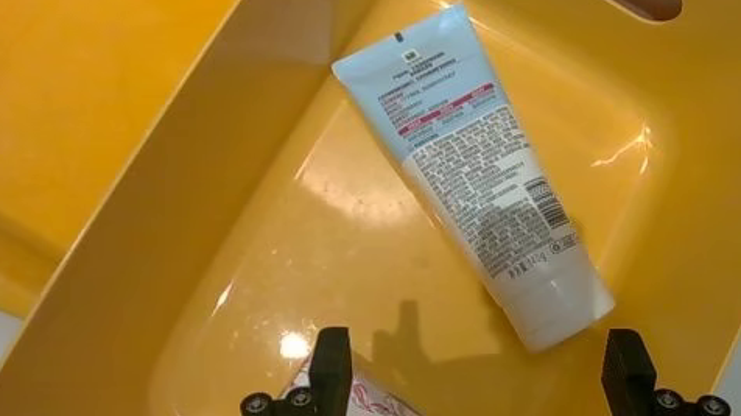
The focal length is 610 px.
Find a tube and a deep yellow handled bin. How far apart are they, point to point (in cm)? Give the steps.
Tube: pixel (424, 84), depth ~ 29.5 cm
Deep yellow handled bin: pixel (260, 225), depth ~ 31.2 cm
Gap in the image plane ~ 10.7 cm
Depth gap = 31.2 - 29.5 = 1.7 cm
Distance = sqrt(gap in the image plane**2 + depth gap**2) = sqrt(10.7**2 + 1.7**2) = 10.8 cm
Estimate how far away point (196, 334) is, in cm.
30.4
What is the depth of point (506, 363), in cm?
32.2
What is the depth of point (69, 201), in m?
0.305
